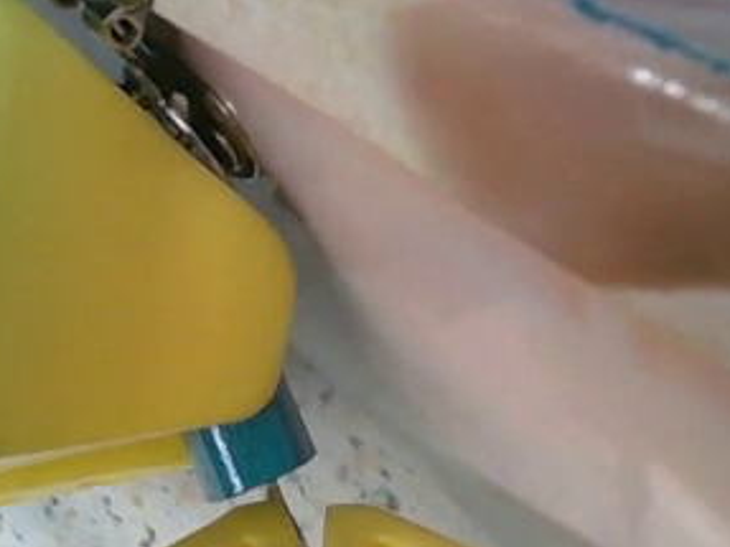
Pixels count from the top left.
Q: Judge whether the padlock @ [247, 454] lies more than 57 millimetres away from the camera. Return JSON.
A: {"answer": true}
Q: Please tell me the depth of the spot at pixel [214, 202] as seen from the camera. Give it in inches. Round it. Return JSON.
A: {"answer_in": 3}
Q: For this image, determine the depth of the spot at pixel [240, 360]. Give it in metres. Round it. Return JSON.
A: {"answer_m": 0.08}
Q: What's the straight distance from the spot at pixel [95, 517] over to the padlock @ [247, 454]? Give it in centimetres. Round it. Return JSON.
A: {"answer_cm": 11}
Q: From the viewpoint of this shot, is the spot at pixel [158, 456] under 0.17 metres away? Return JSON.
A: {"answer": true}
